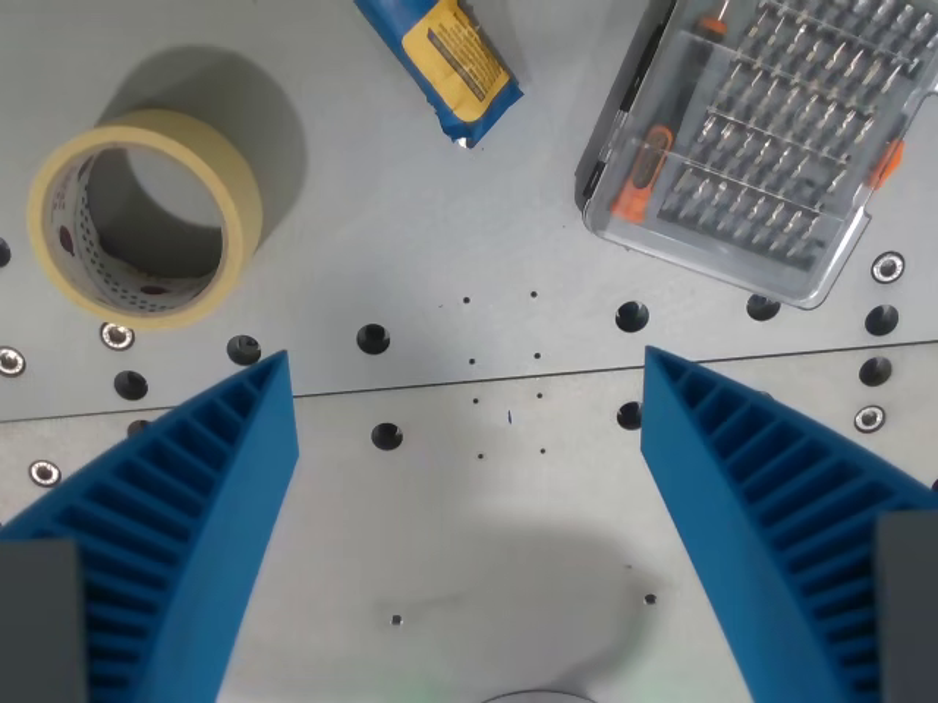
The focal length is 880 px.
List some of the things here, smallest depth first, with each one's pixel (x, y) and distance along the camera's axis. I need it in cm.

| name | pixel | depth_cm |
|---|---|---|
| blue yellow snack wrapper | [468, 88] | 40.1 |
| beige masking tape roll | [63, 237] | 41.8 |
| screwdriver bit set case | [754, 144] | 42.3 |
| round metallic object | [890, 267] | 47.0 |
| round metallic object | [115, 337] | 47.9 |
| round metallic object | [12, 363] | 48.4 |
| round metallic object | [869, 419] | 50.6 |
| round metallic object | [43, 473] | 51.3 |

